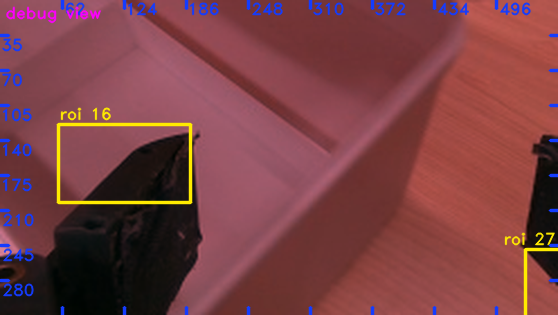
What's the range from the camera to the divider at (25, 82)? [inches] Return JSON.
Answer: {"estimate_in": 11.9}
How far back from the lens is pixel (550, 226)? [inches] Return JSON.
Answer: {"estimate_in": 3.4}
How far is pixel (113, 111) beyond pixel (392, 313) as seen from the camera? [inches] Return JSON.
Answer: {"estimate_in": 3.0}
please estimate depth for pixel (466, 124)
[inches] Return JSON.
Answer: {"estimate_in": 11.4}
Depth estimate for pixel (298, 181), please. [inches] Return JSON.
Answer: {"estimate_in": 10.8}
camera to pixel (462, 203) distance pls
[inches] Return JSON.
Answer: {"estimate_in": 10.4}
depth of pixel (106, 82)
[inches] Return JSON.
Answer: {"estimate_in": 12.9}
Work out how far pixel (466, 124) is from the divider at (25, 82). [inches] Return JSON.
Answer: {"estimate_in": 10.5}
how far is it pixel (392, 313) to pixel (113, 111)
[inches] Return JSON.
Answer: {"estimate_in": 8.1}
